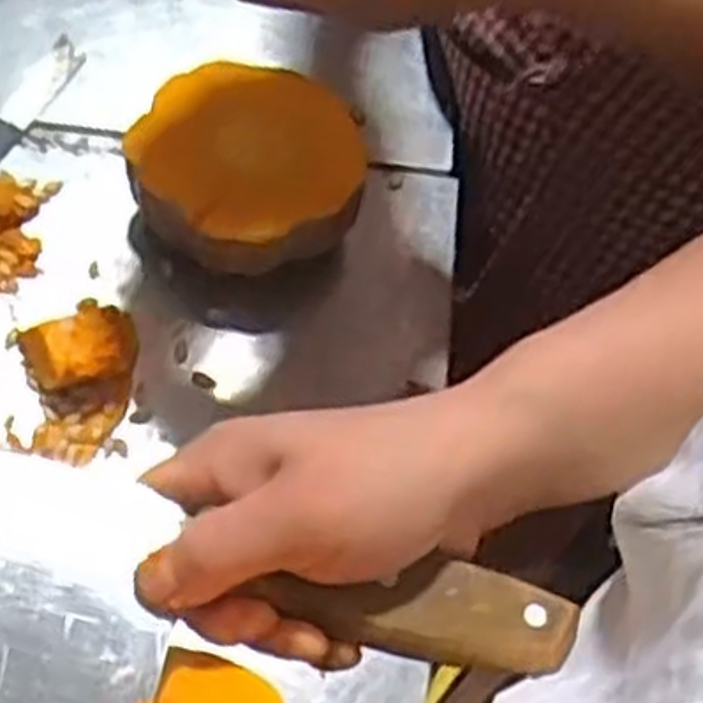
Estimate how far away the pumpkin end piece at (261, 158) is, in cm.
62.9
